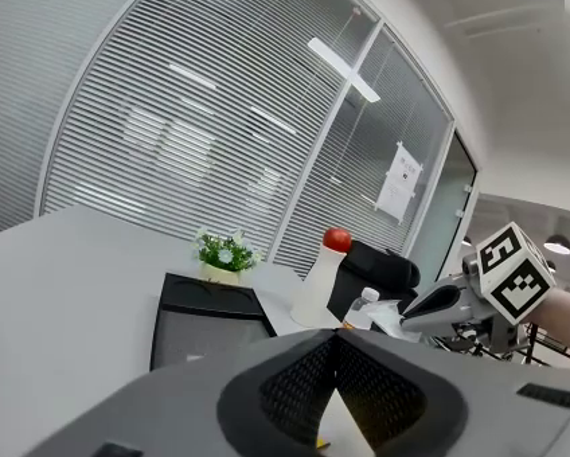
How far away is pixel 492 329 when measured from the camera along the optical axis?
137mm

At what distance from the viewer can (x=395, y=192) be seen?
48.56 inches

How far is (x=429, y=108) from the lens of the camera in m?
1.18

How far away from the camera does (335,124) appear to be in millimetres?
987

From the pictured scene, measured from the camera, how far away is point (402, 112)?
1.10m

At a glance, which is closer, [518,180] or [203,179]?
[203,179]

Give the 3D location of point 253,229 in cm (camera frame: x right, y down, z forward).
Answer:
(-15.2, 0.3, 99.3)

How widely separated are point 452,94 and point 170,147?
2.12 m

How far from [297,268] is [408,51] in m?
1.64

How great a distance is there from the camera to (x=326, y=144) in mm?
1001

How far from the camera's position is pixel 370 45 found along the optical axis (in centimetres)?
88.5

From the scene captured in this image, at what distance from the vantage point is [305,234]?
109.0 cm

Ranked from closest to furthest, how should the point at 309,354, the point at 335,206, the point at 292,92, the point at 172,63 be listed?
the point at 309,354 → the point at 172,63 → the point at 292,92 → the point at 335,206

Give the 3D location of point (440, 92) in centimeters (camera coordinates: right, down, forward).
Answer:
(117.2, -111.9, 111.4)

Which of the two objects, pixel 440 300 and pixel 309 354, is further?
pixel 440 300

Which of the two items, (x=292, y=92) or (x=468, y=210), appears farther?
(x=468, y=210)

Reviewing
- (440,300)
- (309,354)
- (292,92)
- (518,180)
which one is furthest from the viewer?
(518,180)

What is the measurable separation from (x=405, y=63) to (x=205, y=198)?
1541 millimetres

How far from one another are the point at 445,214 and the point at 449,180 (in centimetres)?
36.2

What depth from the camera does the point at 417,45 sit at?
0.96 metres

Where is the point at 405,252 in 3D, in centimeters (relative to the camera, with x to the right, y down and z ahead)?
(95.6, 19.8, 143.2)

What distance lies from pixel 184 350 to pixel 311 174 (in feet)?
3.01

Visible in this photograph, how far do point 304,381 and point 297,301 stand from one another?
525mm
